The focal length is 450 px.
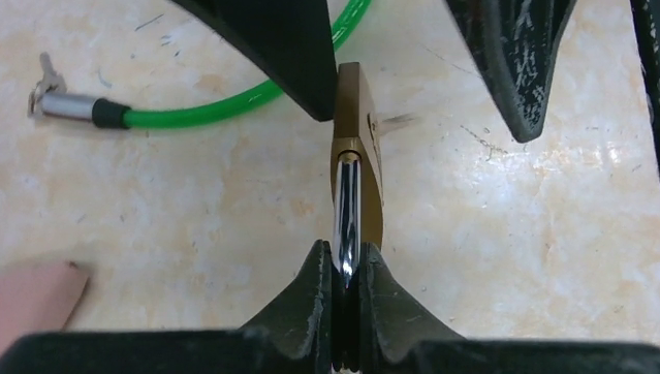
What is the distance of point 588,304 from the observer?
232 millimetres

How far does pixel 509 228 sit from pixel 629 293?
0.229 ft

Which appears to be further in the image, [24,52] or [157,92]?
[24,52]

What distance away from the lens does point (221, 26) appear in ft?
0.54

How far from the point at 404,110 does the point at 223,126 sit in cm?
12.1

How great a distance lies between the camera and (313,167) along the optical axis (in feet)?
0.93

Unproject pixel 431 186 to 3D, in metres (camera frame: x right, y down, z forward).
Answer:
(0.061, 0.000, 0.266)

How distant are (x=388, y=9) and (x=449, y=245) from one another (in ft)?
0.54

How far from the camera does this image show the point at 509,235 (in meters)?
0.25

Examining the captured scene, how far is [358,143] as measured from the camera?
146 millimetres

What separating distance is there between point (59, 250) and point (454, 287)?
25.8 centimetres

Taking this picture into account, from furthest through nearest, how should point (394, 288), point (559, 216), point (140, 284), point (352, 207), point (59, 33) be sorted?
1. point (59, 33)
2. point (140, 284)
3. point (559, 216)
4. point (352, 207)
5. point (394, 288)

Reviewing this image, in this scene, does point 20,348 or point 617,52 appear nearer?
point 20,348

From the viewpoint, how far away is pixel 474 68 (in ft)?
0.92

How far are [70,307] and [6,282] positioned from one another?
1.55 inches

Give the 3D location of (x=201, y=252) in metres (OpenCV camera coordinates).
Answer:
(-0.080, 0.041, 0.283)

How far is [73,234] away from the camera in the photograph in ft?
1.00

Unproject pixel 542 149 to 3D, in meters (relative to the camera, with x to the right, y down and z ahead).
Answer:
(0.126, -0.022, 0.259)

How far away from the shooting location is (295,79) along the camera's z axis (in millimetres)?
187

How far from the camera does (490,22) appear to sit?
9.8 cm

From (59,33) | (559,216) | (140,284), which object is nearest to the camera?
(559,216)

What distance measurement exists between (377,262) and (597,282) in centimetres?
17.8

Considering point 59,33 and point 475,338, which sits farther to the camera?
point 59,33
